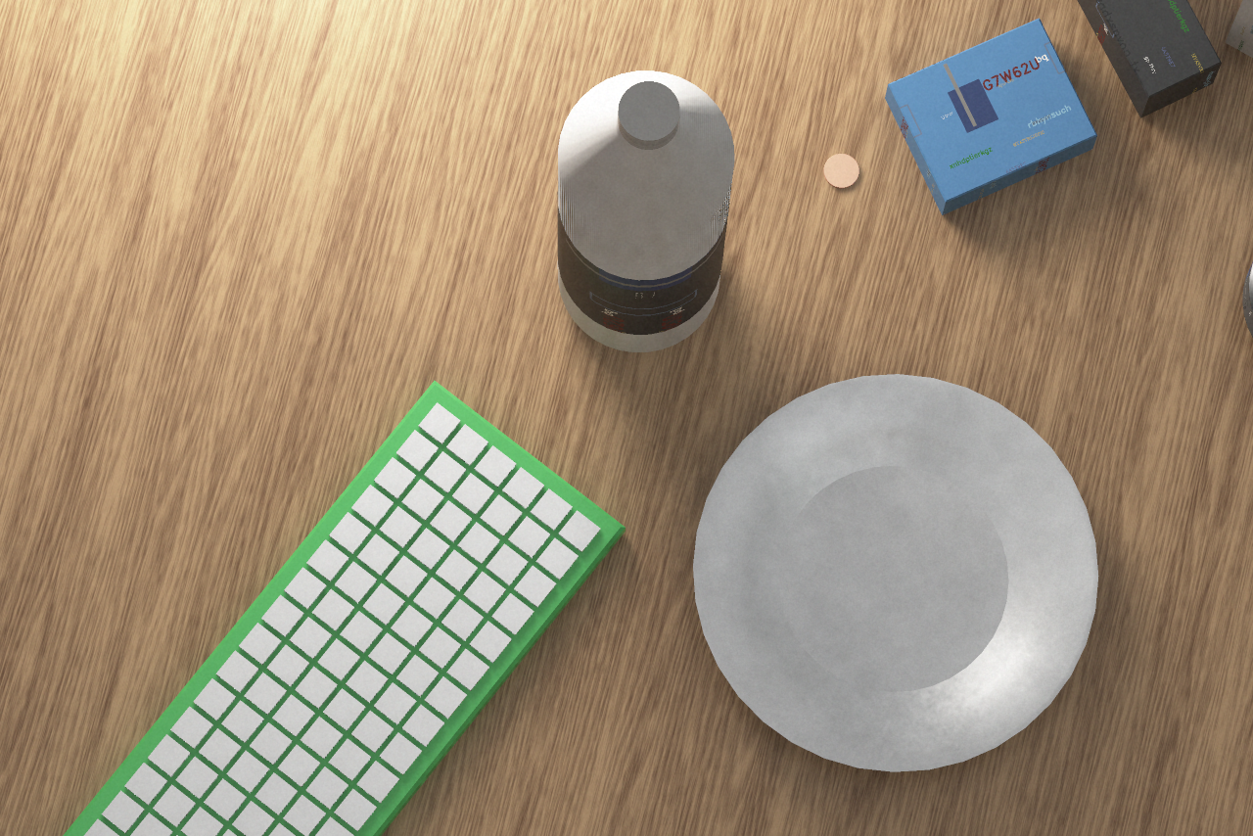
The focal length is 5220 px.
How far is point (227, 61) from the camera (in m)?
2.842
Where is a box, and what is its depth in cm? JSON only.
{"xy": [991, 116], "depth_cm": 281.2}
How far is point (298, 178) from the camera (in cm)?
282.8
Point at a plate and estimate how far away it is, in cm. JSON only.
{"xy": [896, 573], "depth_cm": 277.9}
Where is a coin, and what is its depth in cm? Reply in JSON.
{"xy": [841, 170], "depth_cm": 283.1}
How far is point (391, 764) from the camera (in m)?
2.739
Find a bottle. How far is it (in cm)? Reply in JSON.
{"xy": [642, 209], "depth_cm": 256.5}
